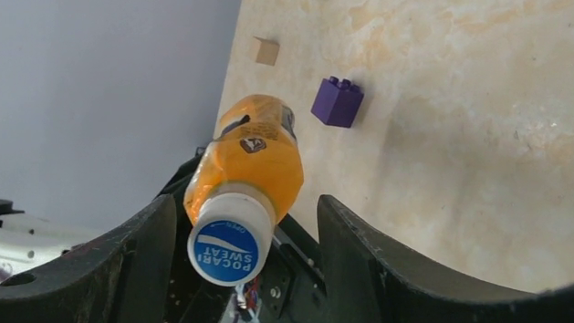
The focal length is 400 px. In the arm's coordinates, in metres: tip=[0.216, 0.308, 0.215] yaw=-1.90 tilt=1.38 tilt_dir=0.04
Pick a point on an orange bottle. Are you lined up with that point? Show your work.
Orange bottle: pixel (242, 190)
Where the gripper would land if lowered straight down: (247, 201)
Gap right in the picture ≈ -0.014 m
Gap up in the picture ≈ 0.007 m
Picture right, in the arm's axes = (cos(yaw), sin(yaw)) = (cos(-1.90), sin(-1.90)) = (-0.323, -0.946)
Picture up, in the arm's axes = (-sin(yaw), cos(yaw)) = (0.946, -0.323)
Move = gap right · picture right + gap up · picture up = -0.014 · (-0.323, -0.946) + 0.007 · (0.946, -0.323) = (0.011, 0.011) m
Goal = tip + move = (0.216, 0.308) + (0.011, 0.011) = (0.227, 0.319) m
Distance to move = √(0.011² + 0.011²) = 0.016 m
Lined up (within 0.02 m)? 0.016 < 0.02, so yes
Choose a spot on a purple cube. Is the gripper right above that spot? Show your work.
Purple cube: pixel (339, 96)
Where the gripper would land if lowered straight down: (247, 201)
Gap right in the picture ≈ -0.138 m, ignoring height (the point only appears right of the landing spot because of the viewpoint)
Gap up in the picture ≈ 0.131 m
Picture right, in the arm's axes = (cos(yaw), sin(yaw)) = (cos(-1.90), sin(-1.90)) = (-0.323, -0.946)
Picture up, in the arm's axes = (-sin(yaw), cos(yaw)) = (0.946, -0.323)
Move = gap right · picture right + gap up · picture up = -0.138 · (-0.323, -0.946) + 0.131 · (0.946, -0.323) = (0.168, 0.088) m
Goal = tip + move = (0.216, 0.308) + (0.168, 0.088) = (0.384, 0.396) m
Distance to move = √(0.168² + 0.088²) = 0.190 m
Lined up (within 0.02 m)? 0.190 ≥ 0.02, so no
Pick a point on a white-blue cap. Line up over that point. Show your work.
White-blue cap: pixel (232, 234)
Where the gripper would land if lowered straight down: (247, 201)
Gap right in the picture ≈ 0.000 m
Gap up in the picture ≈ -0.013 m
Picture right, in the arm's axes = (cos(yaw), sin(yaw)) = (cos(-1.90), sin(-1.90)) = (-0.323, -0.946)
Picture up, in the arm's axes = (-sin(yaw), cos(yaw)) = (0.946, -0.323)
Move = gap right · picture right + gap up · picture up = 0.000 · (-0.323, -0.946) + (-0.013) · (0.946, -0.323) = (-0.012, 0.004) m
Goal = tip + move = (0.216, 0.308) + (-0.012, 0.004) = (0.204, 0.312) m
Distance to move = √((-0.012)² + 0.004²) = 0.013 m
Lined up already (within 0.02 m)? 0.013 < 0.02, so yes
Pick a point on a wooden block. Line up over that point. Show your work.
Wooden block: pixel (264, 47)
Where the gripper would land if lowered straight down: (247, 201)
Gap right in the picture ≈ -0.287 m, ignoring height (the point only appears right of the landing spot because of the viewpoint)
Gap up in the picture ≈ 0.260 m
Picture right, in the arm's axes = (cos(yaw), sin(yaw)) = (cos(-1.90), sin(-1.90)) = (-0.323, -0.946)
Picture up, in the arm's axes = (-sin(yaw), cos(yaw)) = (0.946, -0.323)
Move = gap right · picture right + gap up · picture up = -0.287 · (-0.323, -0.946) + 0.260 · (0.946, -0.323) = (0.339, 0.188) m
Goal = tip + move = (0.216, 0.308) + (0.339, 0.188) = (0.555, 0.496) m
Distance to move = √(0.339² + 0.188²) = 0.388 m
Lined up already (within 0.02 m)? 0.388 ≥ 0.02, so no
